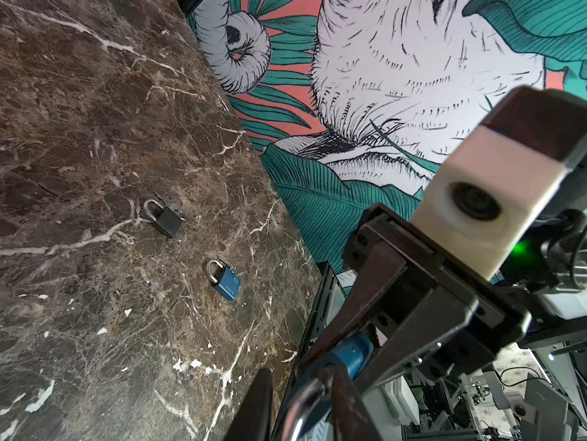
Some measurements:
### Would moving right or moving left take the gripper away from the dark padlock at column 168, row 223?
right

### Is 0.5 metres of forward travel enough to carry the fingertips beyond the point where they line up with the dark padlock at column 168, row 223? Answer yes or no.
yes

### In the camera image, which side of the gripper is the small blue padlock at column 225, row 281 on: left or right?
left

